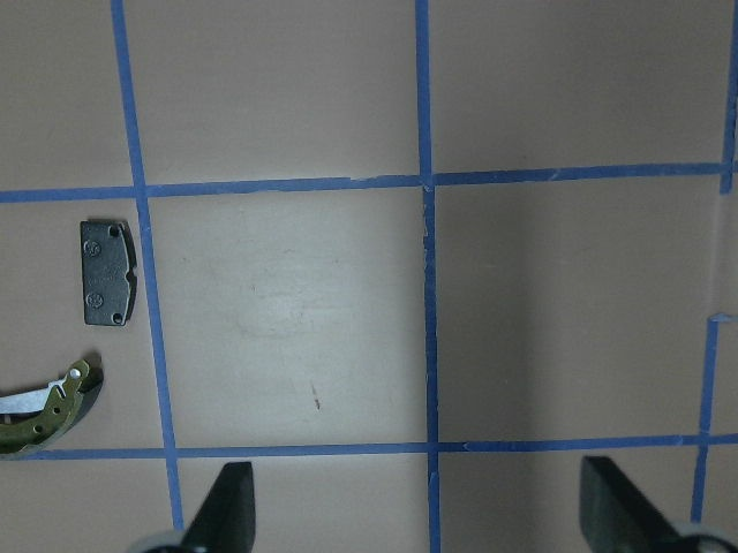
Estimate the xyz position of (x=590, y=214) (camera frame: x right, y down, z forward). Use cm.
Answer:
(18.1, -5.3, 44.3)

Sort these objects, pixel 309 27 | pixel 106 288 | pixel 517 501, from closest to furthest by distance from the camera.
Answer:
1. pixel 309 27
2. pixel 106 288
3. pixel 517 501

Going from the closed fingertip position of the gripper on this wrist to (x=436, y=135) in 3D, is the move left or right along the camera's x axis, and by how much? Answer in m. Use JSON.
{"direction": "right", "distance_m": 0.040}

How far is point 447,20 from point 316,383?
0.321 meters

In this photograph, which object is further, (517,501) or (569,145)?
(517,501)

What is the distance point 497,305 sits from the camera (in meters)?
0.460

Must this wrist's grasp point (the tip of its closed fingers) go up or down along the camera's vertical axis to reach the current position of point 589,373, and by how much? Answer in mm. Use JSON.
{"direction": "down", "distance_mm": 26}

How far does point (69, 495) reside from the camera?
1.663 feet

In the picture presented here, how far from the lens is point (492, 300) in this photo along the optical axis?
460 mm

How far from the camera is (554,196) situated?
17.39 inches

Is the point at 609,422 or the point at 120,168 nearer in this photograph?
the point at 120,168

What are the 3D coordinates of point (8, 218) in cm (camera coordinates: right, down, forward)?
(-31.3, -5.2, 45.8)

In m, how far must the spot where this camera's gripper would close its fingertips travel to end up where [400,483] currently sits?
0.359

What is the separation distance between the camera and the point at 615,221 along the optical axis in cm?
44.4

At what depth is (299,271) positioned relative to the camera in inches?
18.10

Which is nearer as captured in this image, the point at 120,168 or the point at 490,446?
the point at 120,168

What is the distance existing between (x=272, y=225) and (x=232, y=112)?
97mm

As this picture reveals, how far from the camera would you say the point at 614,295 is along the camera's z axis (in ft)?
1.494

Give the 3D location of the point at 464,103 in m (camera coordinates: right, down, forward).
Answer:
(0.074, -0.141, 0.430)

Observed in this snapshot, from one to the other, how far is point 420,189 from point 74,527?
0.458 m

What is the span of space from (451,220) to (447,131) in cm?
7.2

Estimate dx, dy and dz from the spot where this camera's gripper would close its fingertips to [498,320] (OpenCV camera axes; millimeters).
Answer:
(97, -21, 303)

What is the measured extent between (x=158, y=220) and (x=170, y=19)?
162 mm

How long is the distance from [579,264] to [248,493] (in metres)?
0.380

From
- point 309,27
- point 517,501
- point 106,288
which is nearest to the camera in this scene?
point 309,27

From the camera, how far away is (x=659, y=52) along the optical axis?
418mm

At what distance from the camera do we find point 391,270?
1.500ft
